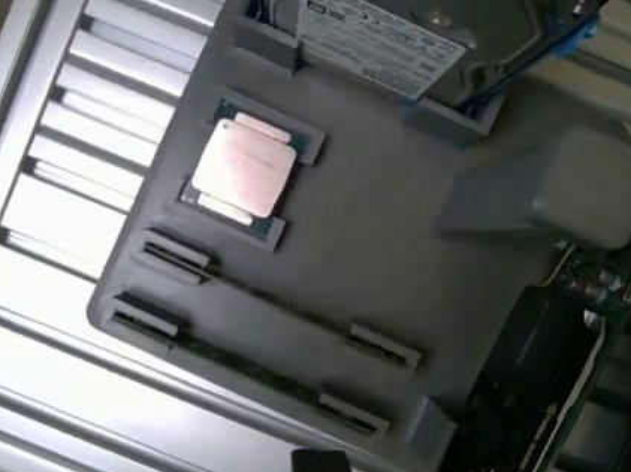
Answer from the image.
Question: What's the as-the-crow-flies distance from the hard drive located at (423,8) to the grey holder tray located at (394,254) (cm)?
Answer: ~13.8 cm

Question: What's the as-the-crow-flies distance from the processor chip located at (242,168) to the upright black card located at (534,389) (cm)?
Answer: ~16.1 cm

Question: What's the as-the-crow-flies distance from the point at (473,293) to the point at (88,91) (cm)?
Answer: ~22.5 cm

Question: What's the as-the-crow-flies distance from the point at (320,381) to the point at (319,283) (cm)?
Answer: ~5.0 cm

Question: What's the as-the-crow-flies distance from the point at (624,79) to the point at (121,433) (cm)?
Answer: ~32.4 cm

